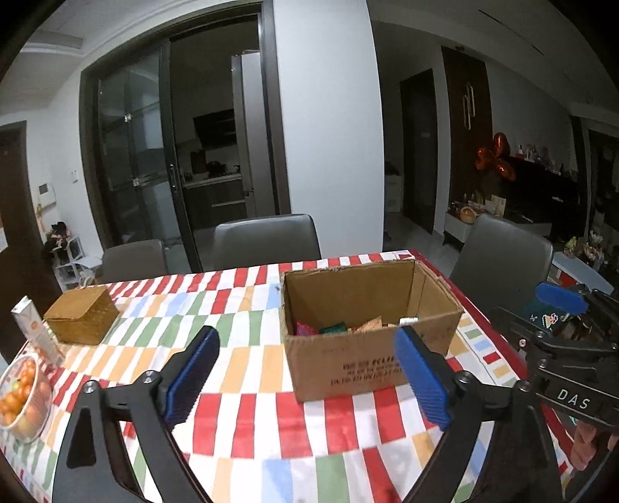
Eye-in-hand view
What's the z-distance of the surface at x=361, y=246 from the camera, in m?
Approximately 1.560 meters
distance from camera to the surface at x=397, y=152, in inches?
Approximately 123.1 inches
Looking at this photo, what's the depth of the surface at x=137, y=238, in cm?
Approximately 151.3 centimeters
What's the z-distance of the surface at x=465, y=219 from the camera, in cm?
Approximately 191.6 centimeters
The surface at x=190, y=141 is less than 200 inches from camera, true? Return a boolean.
True
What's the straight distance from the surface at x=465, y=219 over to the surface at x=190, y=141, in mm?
Approximately 3727 millimeters
